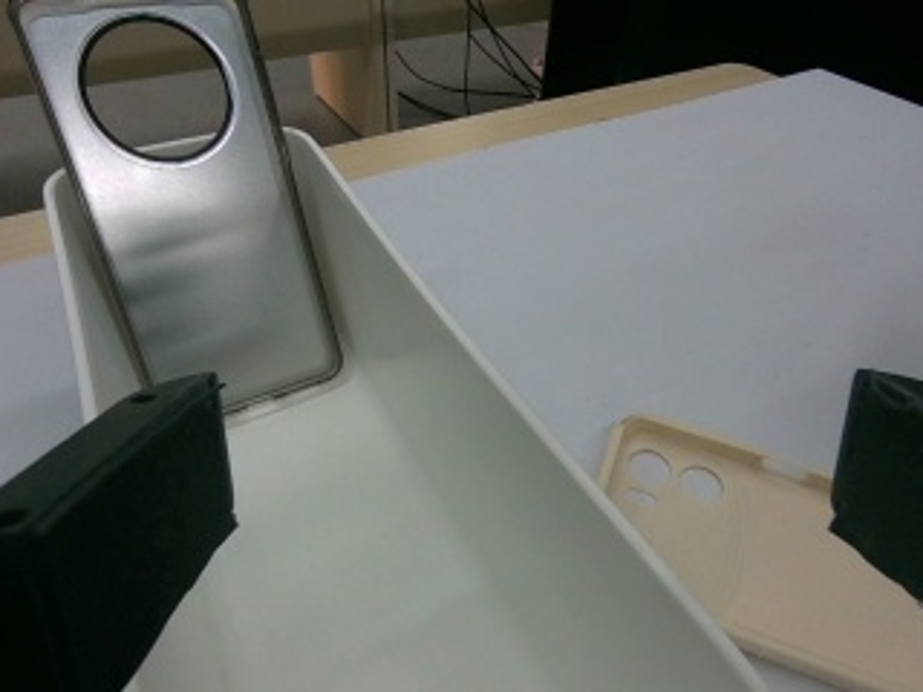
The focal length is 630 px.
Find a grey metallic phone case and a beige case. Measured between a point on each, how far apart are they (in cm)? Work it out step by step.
Grey metallic phone case: at (194, 214), depth ≈ 24.8 cm
Beige case: at (725, 511), depth ≈ 24.4 cm
Difference in the image plane ≈ 24.0 cm
Depth difference = 24.8 - 24.4 = 0.4 cm
Total distance = sqrt(difference in the image plane^2 + depth difference^2) = sqrt(24.0^2 + 0.4^2) = 24.0 cm
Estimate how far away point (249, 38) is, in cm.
24.6
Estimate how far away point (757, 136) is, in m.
0.504
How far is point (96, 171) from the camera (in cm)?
23.0
